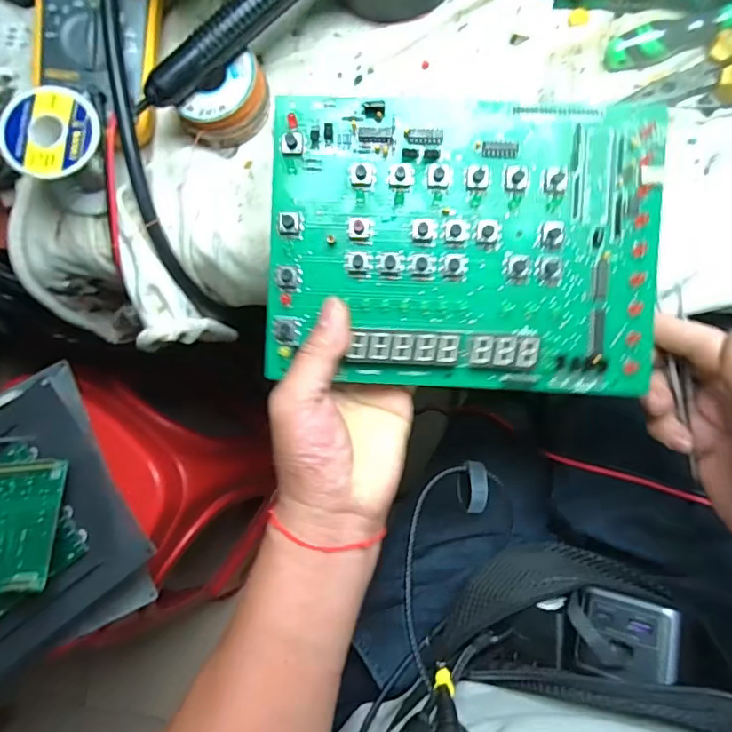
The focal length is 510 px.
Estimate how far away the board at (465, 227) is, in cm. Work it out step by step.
Opposite edges: (270, 245), (659, 245)
Physical size ≈ 21.7 cm
Size in the image = 659 − 270 = 389 px
Distance from the camera = focal length × physical size ÷ size in the image = 510 × 21.7 ÷ 389 = 28.4 cm
